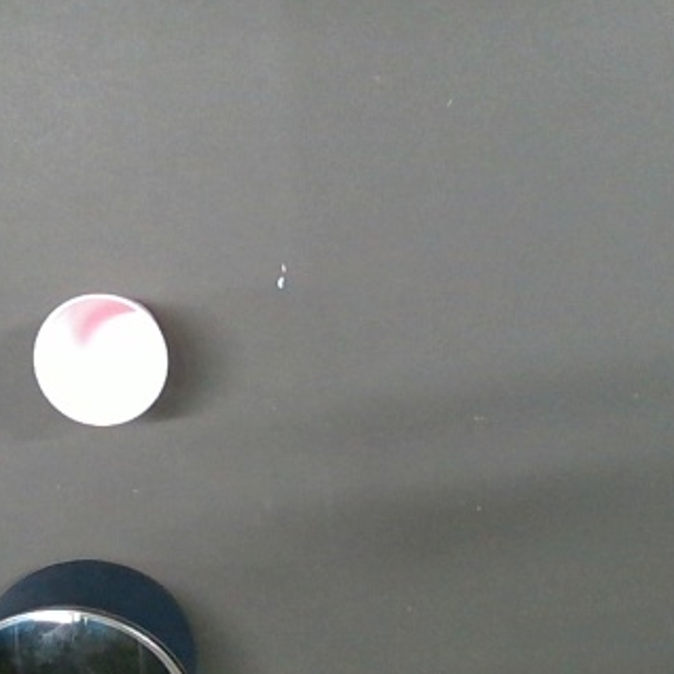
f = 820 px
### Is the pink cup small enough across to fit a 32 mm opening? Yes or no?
No

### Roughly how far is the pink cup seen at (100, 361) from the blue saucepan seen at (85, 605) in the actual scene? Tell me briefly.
It's about 155 mm.

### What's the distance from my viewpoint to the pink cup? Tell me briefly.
About 478 mm.

